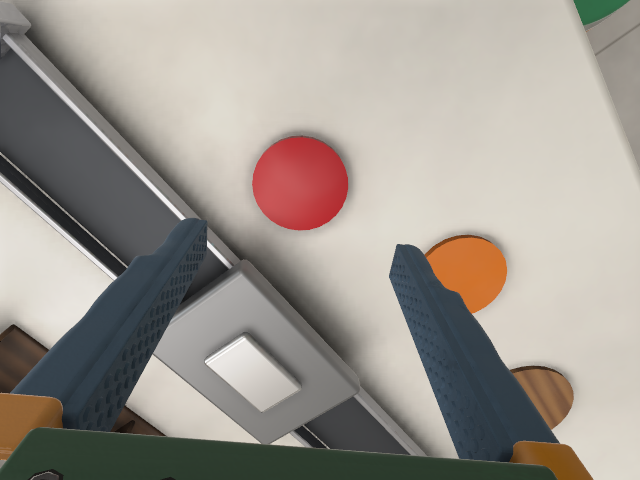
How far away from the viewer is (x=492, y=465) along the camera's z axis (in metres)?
0.061

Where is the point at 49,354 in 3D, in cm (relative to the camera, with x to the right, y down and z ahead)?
(-5.7, 2.4, 8.2)

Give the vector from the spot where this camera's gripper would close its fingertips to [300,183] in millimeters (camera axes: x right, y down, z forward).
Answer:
(-6, -45, 108)

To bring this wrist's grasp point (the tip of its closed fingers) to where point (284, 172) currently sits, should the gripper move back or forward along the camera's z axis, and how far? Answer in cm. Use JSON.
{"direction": "forward", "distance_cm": 10.4}

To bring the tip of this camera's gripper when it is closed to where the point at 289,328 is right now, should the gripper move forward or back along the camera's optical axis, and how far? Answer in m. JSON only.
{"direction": "forward", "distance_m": 0.120}

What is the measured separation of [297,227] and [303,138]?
67 millimetres

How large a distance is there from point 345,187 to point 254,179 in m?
0.066

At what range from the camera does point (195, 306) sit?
0.909 feet

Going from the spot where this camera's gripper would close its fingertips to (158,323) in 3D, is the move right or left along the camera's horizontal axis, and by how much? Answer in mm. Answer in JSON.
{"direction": "left", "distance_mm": 38}

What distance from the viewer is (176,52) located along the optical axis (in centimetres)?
24.8

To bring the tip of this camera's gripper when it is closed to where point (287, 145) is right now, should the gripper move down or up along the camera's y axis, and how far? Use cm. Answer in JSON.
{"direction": "up", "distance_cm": 7.0}

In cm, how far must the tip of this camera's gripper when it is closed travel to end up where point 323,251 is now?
14.4

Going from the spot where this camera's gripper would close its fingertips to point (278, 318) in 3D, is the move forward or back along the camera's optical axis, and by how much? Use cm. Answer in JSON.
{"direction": "forward", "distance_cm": 11.6}

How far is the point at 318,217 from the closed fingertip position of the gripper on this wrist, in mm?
123

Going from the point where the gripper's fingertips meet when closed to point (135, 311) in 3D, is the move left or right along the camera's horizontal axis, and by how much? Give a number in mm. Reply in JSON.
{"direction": "left", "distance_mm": 40}

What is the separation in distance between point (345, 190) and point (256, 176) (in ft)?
0.214

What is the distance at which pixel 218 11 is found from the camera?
0.787 feet

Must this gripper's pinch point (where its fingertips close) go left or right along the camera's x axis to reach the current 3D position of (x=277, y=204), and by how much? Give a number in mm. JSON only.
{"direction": "left", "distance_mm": 23}

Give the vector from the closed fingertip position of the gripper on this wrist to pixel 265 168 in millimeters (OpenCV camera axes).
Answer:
(-31, -55, 104)

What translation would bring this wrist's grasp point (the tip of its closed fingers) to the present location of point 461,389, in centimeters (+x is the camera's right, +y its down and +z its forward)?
(4.3, 3.3, -7.2)
